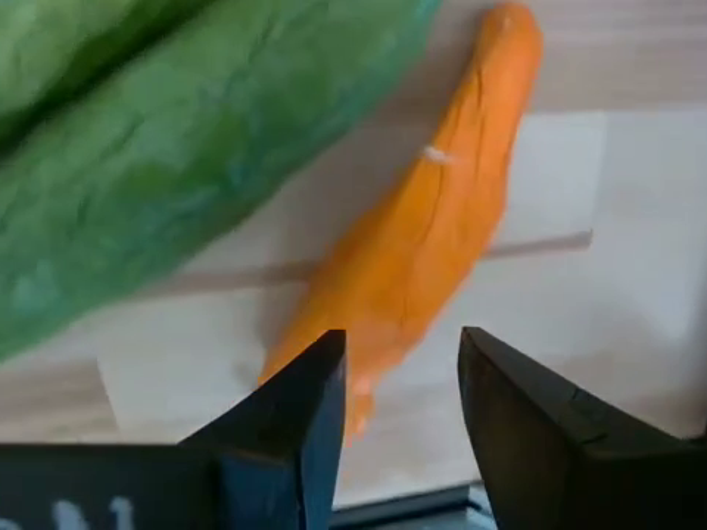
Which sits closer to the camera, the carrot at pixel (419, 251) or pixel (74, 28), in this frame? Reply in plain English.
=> Looks like pixel (74, 28).
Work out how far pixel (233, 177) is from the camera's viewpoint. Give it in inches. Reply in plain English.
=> Around 3.8 inches.
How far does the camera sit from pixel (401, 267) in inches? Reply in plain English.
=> The depth is 4.9 inches.
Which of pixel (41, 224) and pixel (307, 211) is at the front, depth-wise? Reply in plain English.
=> The closer one is pixel (41, 224).
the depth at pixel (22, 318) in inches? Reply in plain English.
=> Around 3.9 inches.
